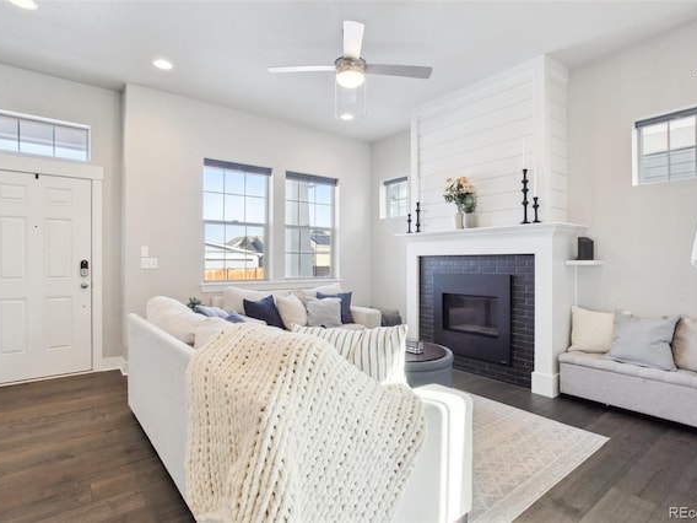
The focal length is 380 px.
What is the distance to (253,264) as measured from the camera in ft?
16.4

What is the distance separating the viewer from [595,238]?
137 inches

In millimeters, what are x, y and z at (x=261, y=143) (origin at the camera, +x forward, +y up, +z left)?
(4938, 1526, 1112)

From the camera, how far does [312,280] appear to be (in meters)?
5.36

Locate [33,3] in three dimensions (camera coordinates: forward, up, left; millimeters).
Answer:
(2773, 1848, 2250)

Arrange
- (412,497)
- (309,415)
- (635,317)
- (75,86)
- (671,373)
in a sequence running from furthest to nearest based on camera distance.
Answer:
(75,86) > (635,317) > (671,373) > (412,497) > (309,415)

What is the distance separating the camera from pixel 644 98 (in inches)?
126

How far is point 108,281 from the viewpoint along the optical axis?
4194mm

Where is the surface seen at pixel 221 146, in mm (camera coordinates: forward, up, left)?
(4637, 1386, 1531)

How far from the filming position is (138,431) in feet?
8.72

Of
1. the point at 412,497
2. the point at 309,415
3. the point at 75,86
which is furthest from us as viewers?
the point at 75,86

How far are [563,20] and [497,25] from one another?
49cm

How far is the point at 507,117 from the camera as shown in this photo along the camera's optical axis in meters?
3.75

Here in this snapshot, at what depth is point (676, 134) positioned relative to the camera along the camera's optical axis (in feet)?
10.1

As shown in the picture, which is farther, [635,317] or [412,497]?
[635,317]

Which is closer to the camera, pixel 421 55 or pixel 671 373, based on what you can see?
pixel 671 373

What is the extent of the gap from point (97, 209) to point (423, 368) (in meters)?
3.75

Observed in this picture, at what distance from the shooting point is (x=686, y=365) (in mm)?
2728

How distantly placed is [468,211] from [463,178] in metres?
0.36

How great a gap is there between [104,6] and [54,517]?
322 centimetres

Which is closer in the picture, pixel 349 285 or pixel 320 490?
pixel 320 490

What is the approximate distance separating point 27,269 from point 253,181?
252 centimetres

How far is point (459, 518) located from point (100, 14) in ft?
13.0
